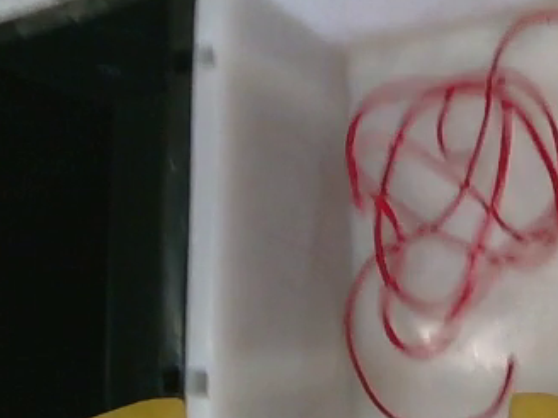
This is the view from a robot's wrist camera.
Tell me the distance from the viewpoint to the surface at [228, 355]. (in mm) 177
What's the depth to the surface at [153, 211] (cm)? 29.5
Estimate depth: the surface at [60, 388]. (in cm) 27.8
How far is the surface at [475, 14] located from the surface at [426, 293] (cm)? 9.6
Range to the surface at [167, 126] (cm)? 19.4
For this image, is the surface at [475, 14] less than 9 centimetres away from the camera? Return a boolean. false
